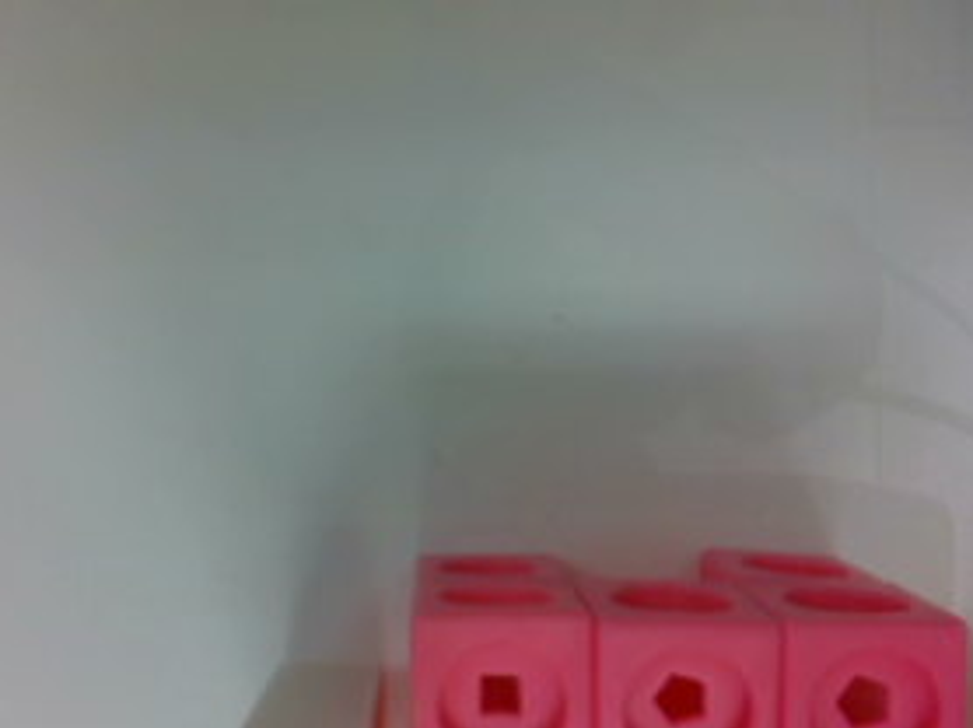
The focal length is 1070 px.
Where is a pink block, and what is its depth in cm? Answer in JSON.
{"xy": [687, 652], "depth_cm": 11.6}
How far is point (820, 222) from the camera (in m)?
0.15
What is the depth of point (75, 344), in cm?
15.1
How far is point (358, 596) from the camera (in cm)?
15.2
